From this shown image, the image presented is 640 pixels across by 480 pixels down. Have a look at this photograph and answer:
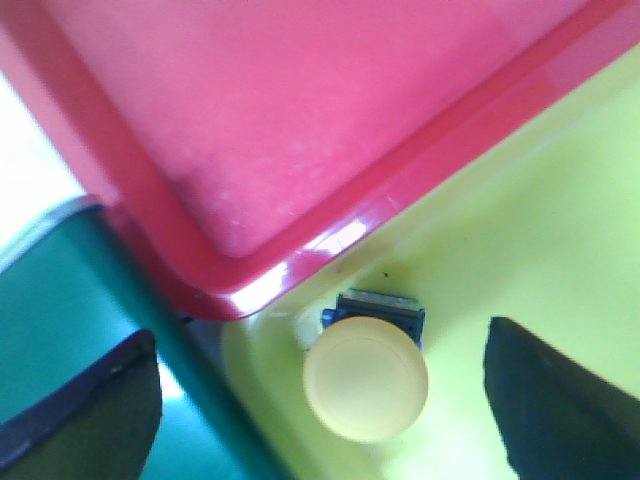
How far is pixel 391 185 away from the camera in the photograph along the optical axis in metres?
0.191

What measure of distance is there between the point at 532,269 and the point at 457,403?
0.069 meters

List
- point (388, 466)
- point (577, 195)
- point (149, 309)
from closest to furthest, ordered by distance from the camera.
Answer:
point (149, 309)
point (577, 195)
point (388, 466)

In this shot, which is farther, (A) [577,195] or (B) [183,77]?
(B) [183,77]

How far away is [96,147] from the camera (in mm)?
213

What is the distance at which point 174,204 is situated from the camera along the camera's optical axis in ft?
0.751

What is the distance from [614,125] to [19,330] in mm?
243

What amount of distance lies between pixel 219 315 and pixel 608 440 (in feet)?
0.521

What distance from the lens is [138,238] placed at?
7.79 inches

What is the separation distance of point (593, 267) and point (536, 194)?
3.9 cm

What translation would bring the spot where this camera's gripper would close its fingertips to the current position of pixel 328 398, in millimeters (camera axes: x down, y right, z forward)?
(22, 1, 39)

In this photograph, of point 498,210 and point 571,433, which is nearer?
point 571,433

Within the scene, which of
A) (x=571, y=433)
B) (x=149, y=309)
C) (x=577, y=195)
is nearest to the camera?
(x=571, y=433)

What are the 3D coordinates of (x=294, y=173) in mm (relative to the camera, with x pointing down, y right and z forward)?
(-25, -10, 228)

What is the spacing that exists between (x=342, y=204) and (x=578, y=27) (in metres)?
0.113

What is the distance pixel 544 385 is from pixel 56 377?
161mm

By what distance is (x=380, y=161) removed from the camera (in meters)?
0.217

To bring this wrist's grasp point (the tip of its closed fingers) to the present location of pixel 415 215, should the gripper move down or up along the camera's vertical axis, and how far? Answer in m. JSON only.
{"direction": "up", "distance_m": 0.038}

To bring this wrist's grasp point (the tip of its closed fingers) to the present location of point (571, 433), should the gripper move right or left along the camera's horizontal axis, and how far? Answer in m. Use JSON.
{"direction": "right", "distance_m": 0.038}

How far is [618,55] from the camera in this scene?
173 mm

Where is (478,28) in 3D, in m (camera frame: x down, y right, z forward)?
(-0.084, 0.068, 0.209)

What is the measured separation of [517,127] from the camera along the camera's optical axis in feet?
0.589

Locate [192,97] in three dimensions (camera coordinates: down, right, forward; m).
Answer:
(-0.062, -0.059, 0.233)

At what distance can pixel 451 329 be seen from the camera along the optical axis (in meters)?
0.222

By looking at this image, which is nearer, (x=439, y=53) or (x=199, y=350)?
(x=199, y=350)

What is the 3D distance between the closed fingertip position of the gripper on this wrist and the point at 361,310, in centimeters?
8.0

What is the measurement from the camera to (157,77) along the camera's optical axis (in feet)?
0.770
